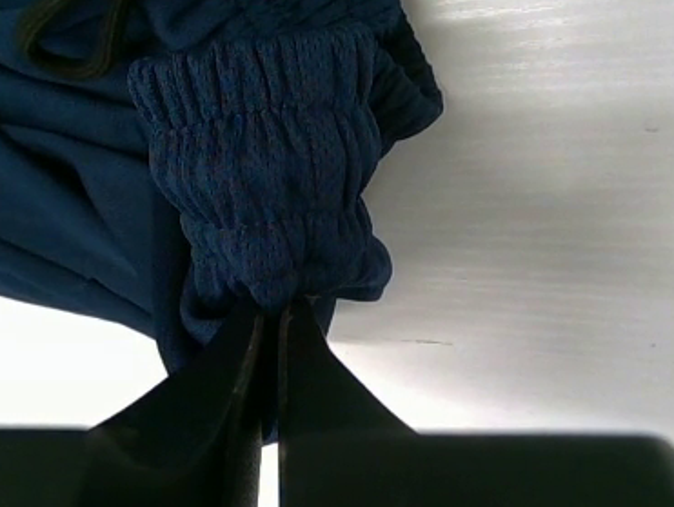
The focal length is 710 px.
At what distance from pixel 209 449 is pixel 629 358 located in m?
0.183

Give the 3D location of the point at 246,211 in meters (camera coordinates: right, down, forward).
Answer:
(-0.017, -0.008, 0.135)

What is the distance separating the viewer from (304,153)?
135 mm

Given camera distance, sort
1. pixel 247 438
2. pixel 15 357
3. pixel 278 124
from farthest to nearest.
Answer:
1. pixel 15 357
2. pixel 278 124
3. pixel 247 438

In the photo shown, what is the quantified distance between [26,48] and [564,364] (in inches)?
7.46

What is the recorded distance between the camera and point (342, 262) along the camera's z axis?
14.2 centimetres

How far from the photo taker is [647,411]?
0.229 metres

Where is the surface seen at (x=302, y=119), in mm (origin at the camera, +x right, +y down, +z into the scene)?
(-7, -26, 136)

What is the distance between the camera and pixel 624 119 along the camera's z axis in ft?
0.597

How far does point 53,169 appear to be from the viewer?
239 millimetres

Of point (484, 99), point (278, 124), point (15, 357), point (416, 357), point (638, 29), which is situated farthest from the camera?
point (15, 357)

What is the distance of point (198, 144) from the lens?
0.443 ft

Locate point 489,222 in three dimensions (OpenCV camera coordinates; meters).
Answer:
(0.045, -0.009, 0.210)

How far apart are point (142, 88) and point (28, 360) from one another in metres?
0.229

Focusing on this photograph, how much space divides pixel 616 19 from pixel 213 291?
0.376ft

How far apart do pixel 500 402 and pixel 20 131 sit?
187mm

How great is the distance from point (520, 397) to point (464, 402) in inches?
0.78

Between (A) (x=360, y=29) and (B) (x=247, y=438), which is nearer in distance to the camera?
(B) (x=247, y=438)

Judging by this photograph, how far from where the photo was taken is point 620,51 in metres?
0.173

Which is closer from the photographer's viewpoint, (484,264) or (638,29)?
(638,29)

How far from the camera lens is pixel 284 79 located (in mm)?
134

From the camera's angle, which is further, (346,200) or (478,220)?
(478,220)

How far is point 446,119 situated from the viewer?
7.74 inches
